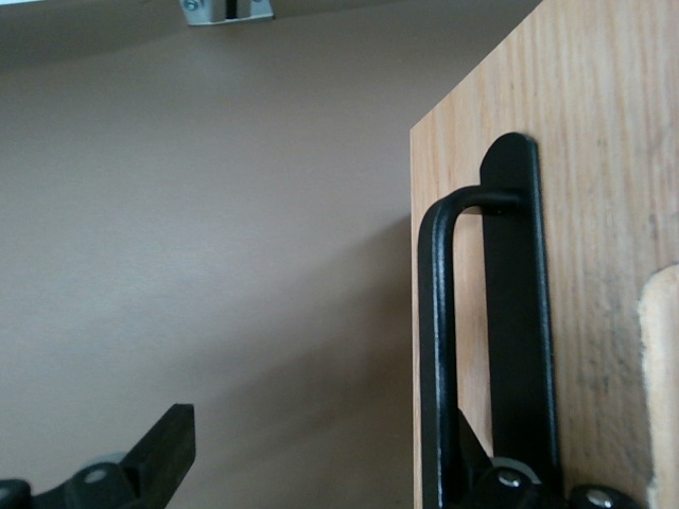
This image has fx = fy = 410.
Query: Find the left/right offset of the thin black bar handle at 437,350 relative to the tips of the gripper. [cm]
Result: 3.8 cm to the right.
